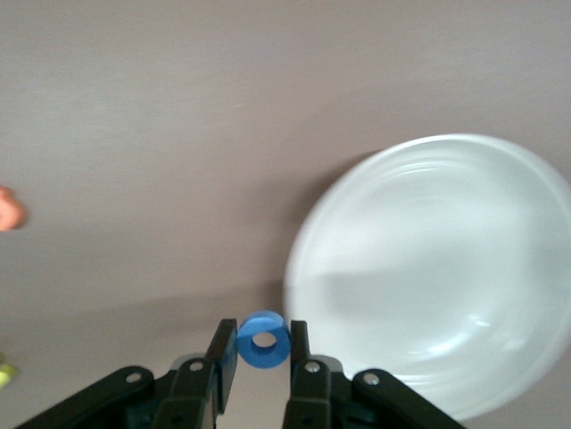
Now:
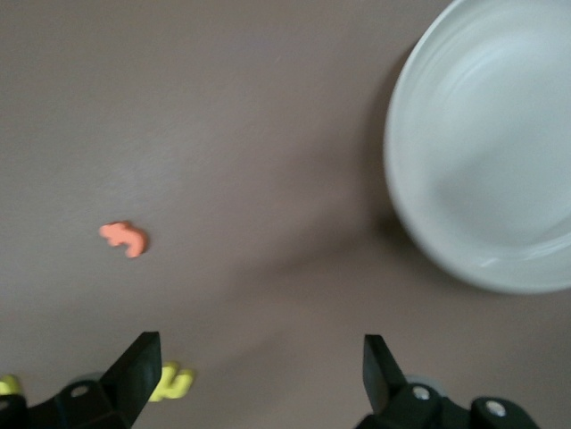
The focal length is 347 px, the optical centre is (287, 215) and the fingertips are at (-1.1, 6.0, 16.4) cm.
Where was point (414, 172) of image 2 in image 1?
[319, 259]
